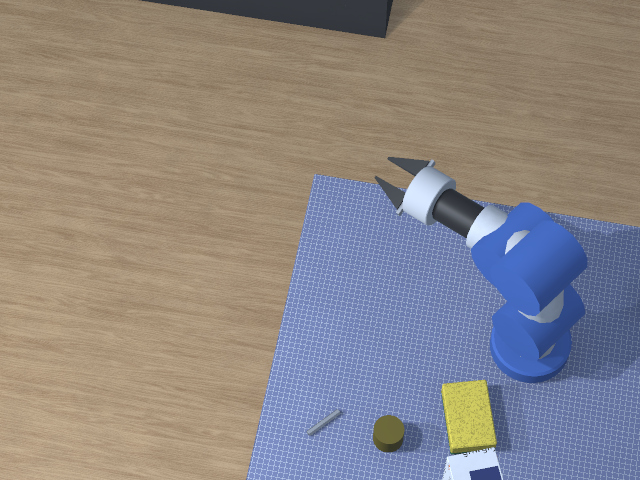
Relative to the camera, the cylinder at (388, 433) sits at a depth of 8 feet.
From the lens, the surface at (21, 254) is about 11 feet away.
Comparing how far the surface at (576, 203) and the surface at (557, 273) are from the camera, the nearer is the surface at (557, 273).
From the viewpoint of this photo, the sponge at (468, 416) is 8 feet away.
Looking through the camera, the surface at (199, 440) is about 11 feet away.
